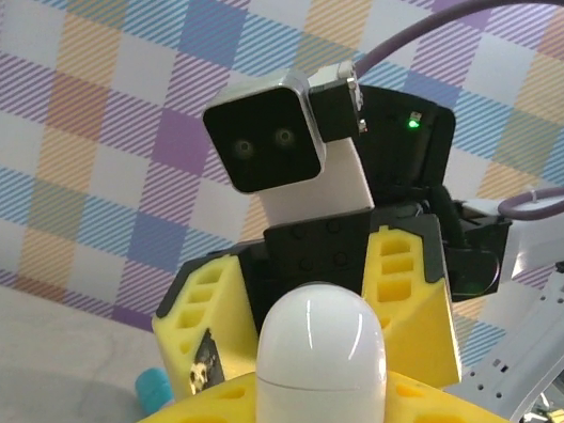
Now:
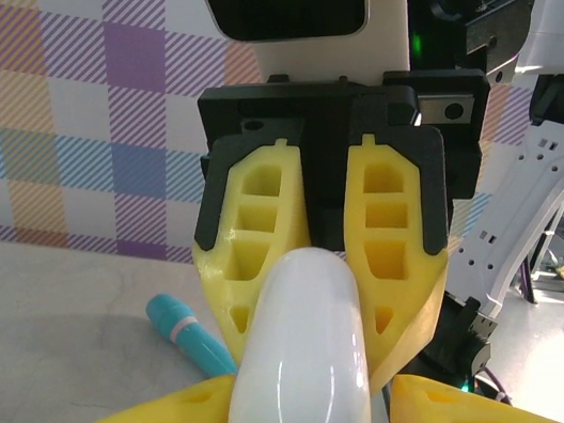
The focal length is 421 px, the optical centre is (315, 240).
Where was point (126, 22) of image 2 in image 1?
[183, 112]
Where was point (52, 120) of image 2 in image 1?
[89, 180]
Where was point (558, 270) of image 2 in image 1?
[549, 415]
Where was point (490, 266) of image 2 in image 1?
[499, 395]
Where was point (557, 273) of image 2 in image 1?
[548, 418]
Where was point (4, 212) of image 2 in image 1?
[12, 257]
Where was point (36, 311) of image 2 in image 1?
[20, 363]
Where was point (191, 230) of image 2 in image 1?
hidden
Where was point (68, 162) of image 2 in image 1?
[91, 222]
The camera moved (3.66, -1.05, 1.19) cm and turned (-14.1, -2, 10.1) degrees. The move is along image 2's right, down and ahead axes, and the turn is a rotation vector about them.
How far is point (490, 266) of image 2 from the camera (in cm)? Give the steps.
In image 1: (499, 395)
Lens distortion: small
Corrected for the turn = (499, 395) rotated by (14.1, 2, -10.1) degrees = (522, 253)
Parallax in x = 522 - 490 = 32 px
Pixels from centre = 522 - 315 = 207 px
Depth = (focal length * move right - pixels from centre * move ahead) / parallax = (421 * 3.66 - 207 * 1.19) / 32 = (1540.86 - 246.33) / 32 = 1294.53 / 32 = 40.5 cm
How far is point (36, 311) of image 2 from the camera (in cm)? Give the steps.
In image 1: (20, 363)
Lens distortion: small
Corrected for the turn = (20, 363) rotated by (14.1, 2, -10.1) degrees = (71, 299)
Parallax in x = 71 - 36 = 35 px
Pixels from centre = 71 - 315 = -244 px
Depth = (focal length * move right - pixels from centre * move ahead) / parallax = (421 * 3.66 - (-244) * 1.19) / 35 = (1540.86 - (-290.36)) / 35 = 1831.22 / 35 = 52.3 cm
